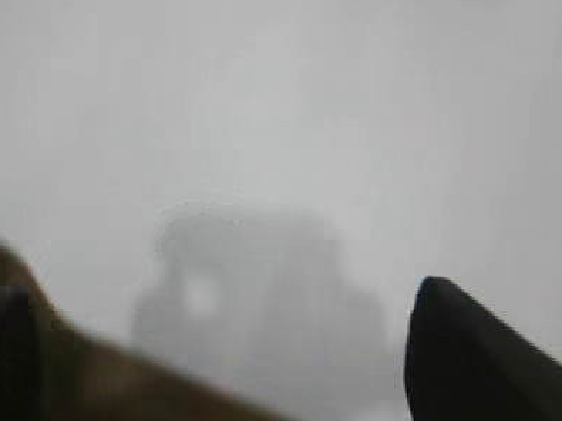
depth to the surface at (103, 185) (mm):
313
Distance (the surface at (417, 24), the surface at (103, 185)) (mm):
172
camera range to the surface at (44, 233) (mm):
305
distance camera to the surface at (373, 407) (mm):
286
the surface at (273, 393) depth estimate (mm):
286
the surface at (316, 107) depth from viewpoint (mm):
330
